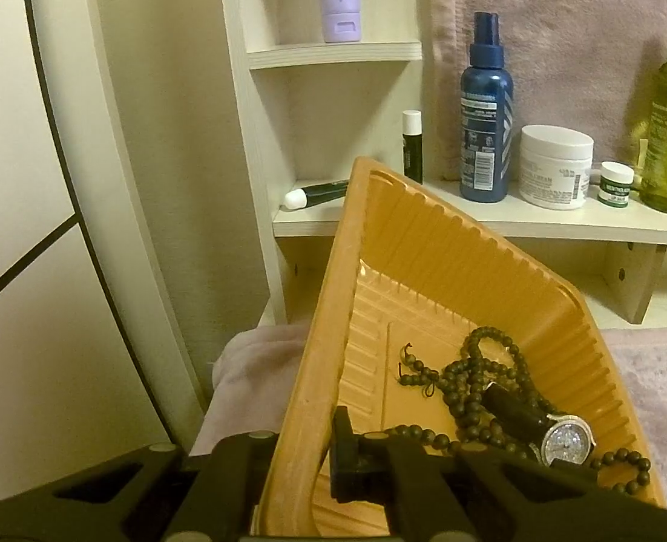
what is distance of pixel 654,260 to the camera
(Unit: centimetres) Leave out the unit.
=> 32.0
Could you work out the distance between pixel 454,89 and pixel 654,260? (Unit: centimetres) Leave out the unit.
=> 22.7
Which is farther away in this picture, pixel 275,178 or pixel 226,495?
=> pixel 275,178
